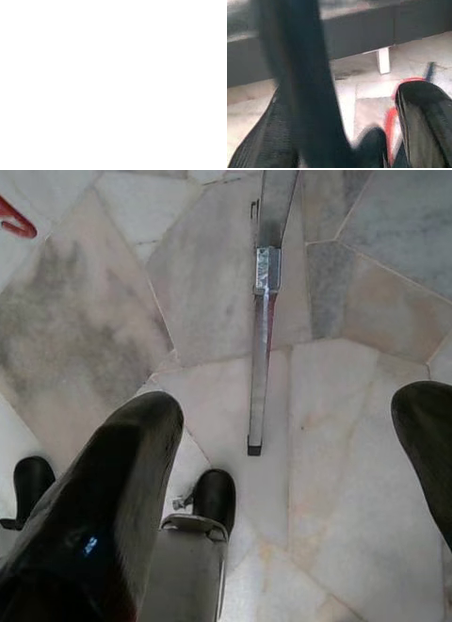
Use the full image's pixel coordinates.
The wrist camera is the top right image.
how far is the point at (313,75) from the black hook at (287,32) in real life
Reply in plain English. roughly 1.2 cm
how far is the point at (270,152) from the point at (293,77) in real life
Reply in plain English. roughly 1.8 cm
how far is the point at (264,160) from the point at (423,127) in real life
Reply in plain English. roughly 3.9 cm
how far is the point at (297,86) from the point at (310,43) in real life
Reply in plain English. roughly 1.1 cm
